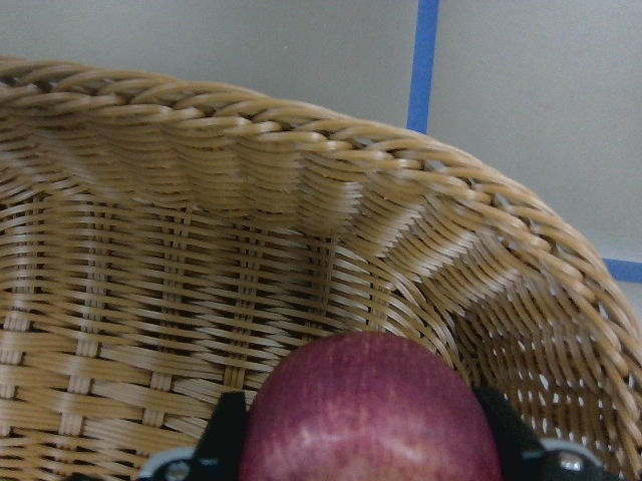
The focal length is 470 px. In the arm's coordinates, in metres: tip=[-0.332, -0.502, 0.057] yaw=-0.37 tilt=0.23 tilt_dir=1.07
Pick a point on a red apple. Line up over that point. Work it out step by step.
Red apple: pixel (359, 406)
Going straight down, the gripper lands at: (357, 408)
Error right in the picture ≈ -0.004 m
Error up in the picture ≈ 0.009 m
Picture right, in the arm's axes = (cos(yaw), sin(yaw)) = (cos(-0.37), sin(-0.37)) = (0.932, -0.362)
Picture up, in the arm's axes = (-sin(yaw), cos(yaw)) = (0.362, 0.932)
Move = error right · picture right + error up · picture up = -0.004 · (0.932, -0.362) + 0.009 · (0.362, 0.932) = (0.000, 0.010) m
Goal = tip + move = (-0.332, -0.502) + (0.000, 0.010) = (-0.332, -0.492) m
Distance to move = √(0.000² + 0.010²) = 0.010 m
Lined up already (within 0.02 m)? 0.010 < 0.02, so yes
